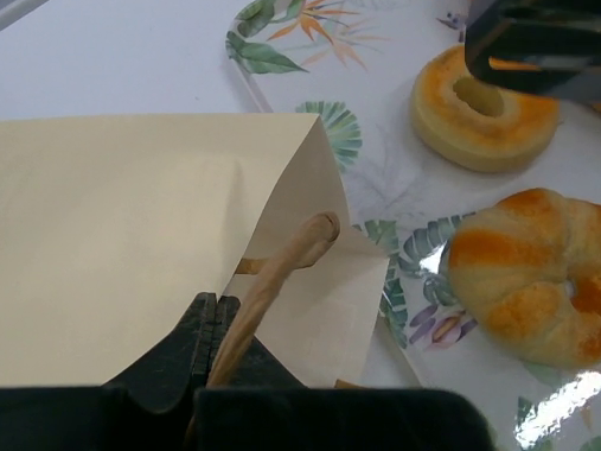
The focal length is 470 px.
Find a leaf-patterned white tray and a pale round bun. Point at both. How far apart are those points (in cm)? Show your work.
Leaf-patterned white tray: at (336, 44), depth ~ 38.9 cm
Pale round bun: at (486, 127), depth ~ 29.9 cm
Offset in the image plane ~ 12.2 cm
Depth offset = 38.9 - 29.9 = 9.0 cm
Distance = sqrt(offset in the image plane**2 + depth offset**2) = sqrt(12.2**2 + 9.0**2) = 15.2 cm
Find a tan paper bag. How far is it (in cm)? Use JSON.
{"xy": [72, 234], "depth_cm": 22.1}
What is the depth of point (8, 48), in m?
0.471
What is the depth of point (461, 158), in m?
0.312
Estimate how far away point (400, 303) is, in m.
0.319
